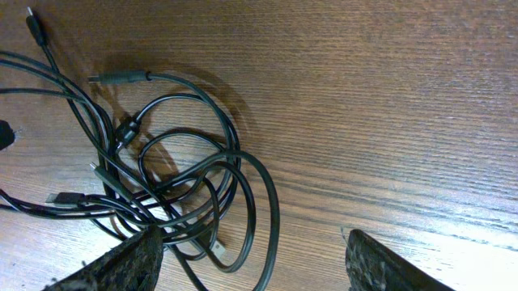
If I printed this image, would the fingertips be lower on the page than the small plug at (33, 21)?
Yes.
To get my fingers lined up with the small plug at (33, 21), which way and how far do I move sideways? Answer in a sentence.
I'd say 6.7 in to the left.
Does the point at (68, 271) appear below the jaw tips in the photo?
Yes.
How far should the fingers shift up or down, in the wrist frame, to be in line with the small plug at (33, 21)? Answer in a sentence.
Shift 2.9 in up to line up.
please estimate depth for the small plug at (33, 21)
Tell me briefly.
Looks like 7.8 in.
